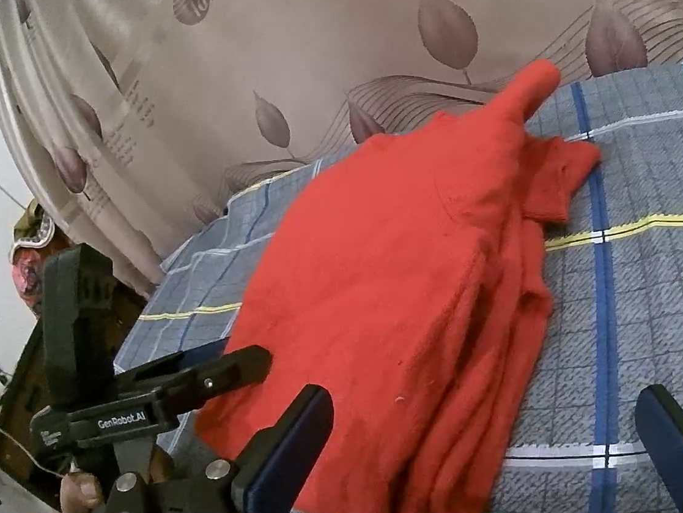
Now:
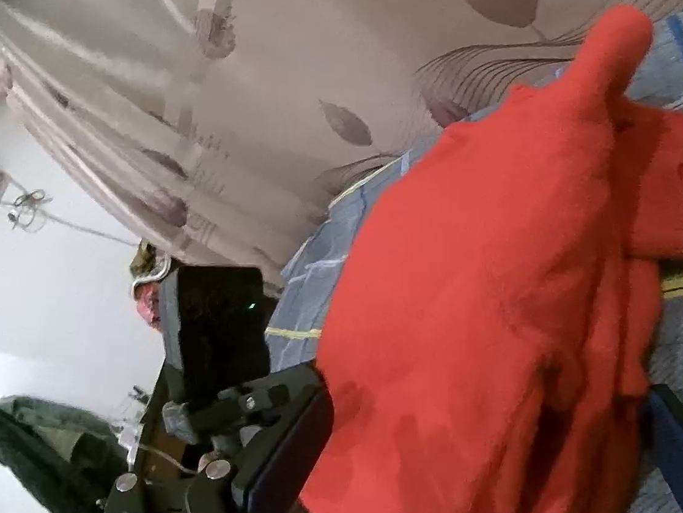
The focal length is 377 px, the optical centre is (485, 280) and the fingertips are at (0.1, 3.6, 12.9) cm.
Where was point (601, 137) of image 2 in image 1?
[518, 134]
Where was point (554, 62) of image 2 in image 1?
[471, 103]
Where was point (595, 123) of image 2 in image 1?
[516, 124]
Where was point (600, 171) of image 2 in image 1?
[515, 154]
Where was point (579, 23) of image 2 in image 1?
[500, 77]
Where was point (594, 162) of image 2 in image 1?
[512, 147]
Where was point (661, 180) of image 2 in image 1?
[549, 176]
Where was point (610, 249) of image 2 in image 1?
[514, 206]
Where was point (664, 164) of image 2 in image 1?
[552, 167]
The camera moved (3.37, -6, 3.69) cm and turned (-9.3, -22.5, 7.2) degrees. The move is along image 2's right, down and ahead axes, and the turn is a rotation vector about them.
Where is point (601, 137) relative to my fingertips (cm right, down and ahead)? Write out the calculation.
In image 1: (518, 134)
Lens distortion: significant, but it mostly cancels in the depth
With the camera's turn undone = (518, 134) rotated by (9.3, 22.5, -7.2) degrees = (664, 20)
Parallax in y = 20 - 137 = -117 px
Pixels from centre = 20 - 280 = -260 px
Depth = (focal length * move down - pixels from centre * move ahead) / parallax = (377 * (-6) - (-260) * 3.69) / (-117) = (-2262 - (-959.4)) / (-117) = -1302.6 / (-117) = 11.1 cm
Right of the camera ≈ 3.7 cm
Down from the camera ≈ -4.6 cm
Offset = (right, down, depth) - fingertips = (3.7, -4.6, 11.1) - (0.1, 3.6, 12.9) = (3.6, -8.2, -1.8) cm
Between the fingers? no
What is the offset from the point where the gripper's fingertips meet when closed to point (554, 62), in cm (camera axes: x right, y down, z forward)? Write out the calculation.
In image 1: (471, 103)
Lens distortion: too large to triangulate
Depth ≈ 26.4 cm
Right of the camera ≈ 5.6 cm
Down from the camera ≈ -17.6 cm
Offset = (right, down, depth) - fingertips = (5.6, -17.6, 26.4) - (0.1, 3.6, 12.9) = (5.5, -21.2, 13.5) cm
Between the fingers? no
